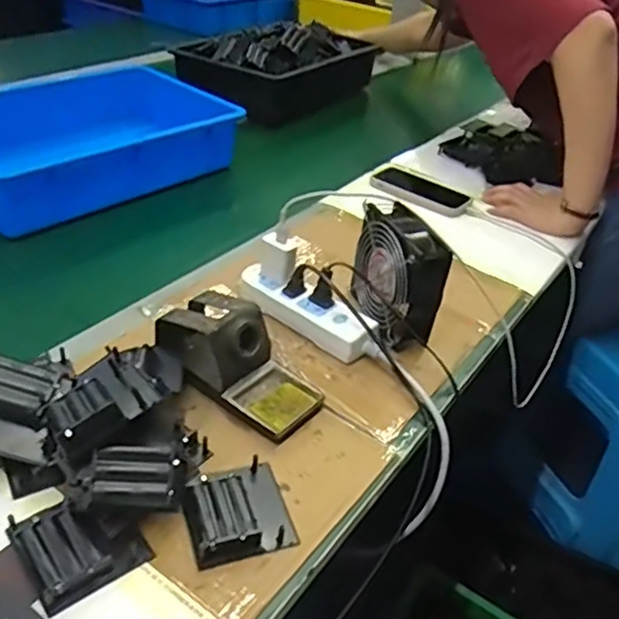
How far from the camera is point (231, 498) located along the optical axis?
494 mm

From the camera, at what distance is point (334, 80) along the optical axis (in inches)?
51.60

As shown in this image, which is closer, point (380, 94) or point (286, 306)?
point (286, 306)

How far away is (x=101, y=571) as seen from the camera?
0.441 metres

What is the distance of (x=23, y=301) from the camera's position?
0.783 m

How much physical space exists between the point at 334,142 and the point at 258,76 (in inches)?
7.89

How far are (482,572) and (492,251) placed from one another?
0.597 metres

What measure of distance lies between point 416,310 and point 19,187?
1.649ft

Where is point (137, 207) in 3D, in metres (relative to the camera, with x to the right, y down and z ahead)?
(-0.243, -0.144, 0.903)

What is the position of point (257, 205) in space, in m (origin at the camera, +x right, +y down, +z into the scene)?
(-0.082, -0.164, 1.013)

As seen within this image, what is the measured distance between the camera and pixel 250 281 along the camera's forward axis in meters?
0.721

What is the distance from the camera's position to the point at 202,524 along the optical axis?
46.6 centimetres

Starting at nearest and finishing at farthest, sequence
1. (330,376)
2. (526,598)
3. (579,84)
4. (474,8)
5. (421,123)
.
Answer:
1. (330,376)
2. (579,84)
3. (474,8)
4. (526,598)
5. (421,123)

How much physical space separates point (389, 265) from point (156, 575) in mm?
377

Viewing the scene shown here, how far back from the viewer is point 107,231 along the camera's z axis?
2.781ft

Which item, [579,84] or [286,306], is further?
[579,84]

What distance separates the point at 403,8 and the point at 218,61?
684mm

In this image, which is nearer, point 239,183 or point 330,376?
point 330,376

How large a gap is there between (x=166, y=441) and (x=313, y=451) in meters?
0.138

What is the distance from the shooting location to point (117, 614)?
428 millimetres

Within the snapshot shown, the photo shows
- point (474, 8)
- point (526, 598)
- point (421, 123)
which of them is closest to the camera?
point (474, 8)

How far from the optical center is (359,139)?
4.360 feet

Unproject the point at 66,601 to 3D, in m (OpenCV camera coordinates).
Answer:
(-0.162, 0.195, 0.424)
